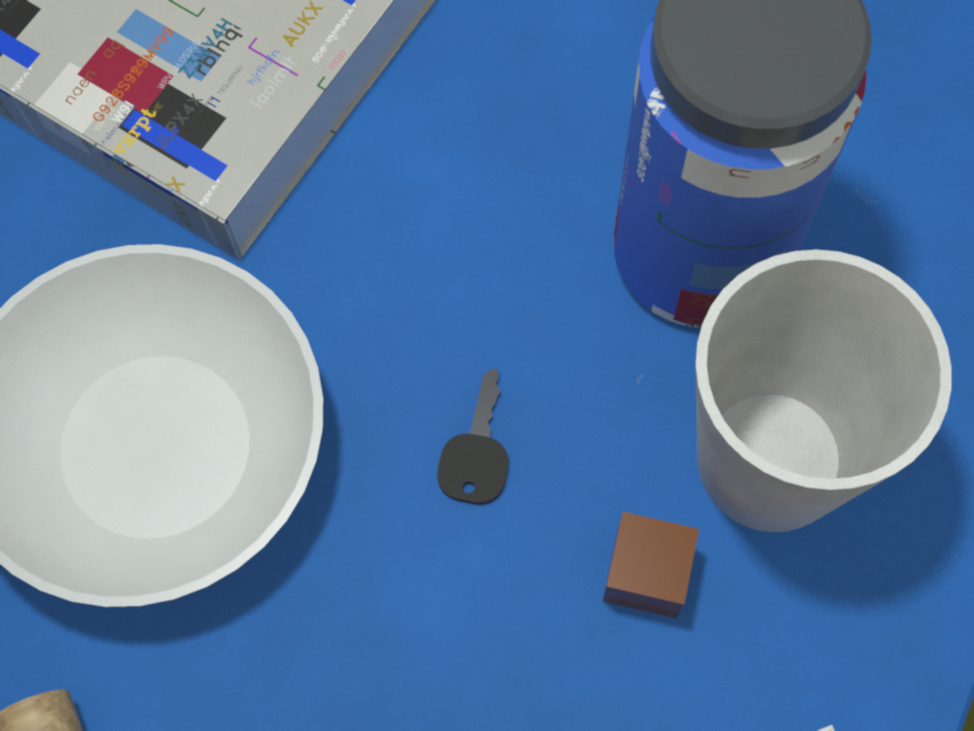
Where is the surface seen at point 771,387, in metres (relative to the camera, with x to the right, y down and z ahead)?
(0.095, 0.007, 0.515)

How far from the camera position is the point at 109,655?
499 mm

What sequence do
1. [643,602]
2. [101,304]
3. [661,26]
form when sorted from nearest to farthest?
[661,26], [643,602], [101,304]

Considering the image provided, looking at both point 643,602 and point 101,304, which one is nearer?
point 643,602

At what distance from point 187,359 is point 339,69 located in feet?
0.371

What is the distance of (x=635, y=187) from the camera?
0.468 meters

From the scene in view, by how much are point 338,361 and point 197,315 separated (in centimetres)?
5.0

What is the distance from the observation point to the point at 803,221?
0.466 meters

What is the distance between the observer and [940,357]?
42.9cm

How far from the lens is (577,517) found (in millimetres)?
511

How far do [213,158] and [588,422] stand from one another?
155 mm

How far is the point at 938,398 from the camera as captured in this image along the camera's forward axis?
0.425 metres

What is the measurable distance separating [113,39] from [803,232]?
247 mm

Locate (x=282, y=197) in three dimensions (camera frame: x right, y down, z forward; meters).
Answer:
(-0.073, -0.060, 0.551)

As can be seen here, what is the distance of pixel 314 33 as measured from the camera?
53.8 centimetres

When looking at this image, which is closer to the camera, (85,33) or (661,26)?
(661,26)

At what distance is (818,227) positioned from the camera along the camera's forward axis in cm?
54.5
